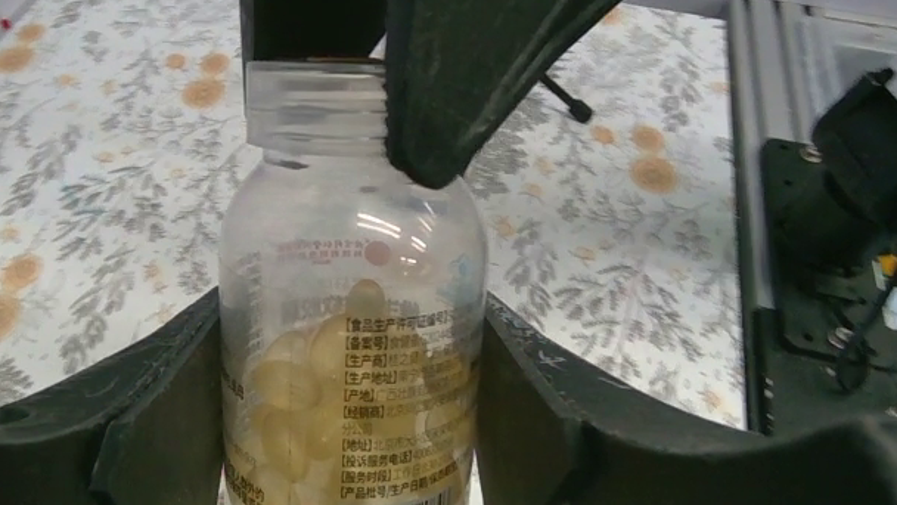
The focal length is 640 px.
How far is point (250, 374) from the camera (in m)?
0.108
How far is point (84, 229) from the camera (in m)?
0.504
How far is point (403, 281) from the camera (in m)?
0.100
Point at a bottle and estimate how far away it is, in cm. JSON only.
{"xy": [354, 248], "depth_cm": 9.9}
